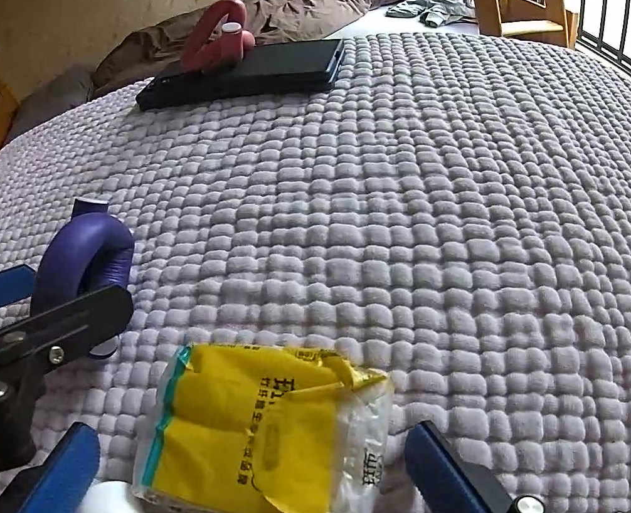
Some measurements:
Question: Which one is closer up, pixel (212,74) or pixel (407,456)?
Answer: pixel (407,456)

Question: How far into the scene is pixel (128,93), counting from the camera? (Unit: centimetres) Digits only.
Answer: 30.5

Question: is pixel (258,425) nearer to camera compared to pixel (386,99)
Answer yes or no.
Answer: Yes.

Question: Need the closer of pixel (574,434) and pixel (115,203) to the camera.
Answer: pixel (574,434)

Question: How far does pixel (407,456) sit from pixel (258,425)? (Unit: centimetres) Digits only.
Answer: 4.5

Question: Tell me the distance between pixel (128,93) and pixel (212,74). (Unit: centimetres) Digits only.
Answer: 11.3

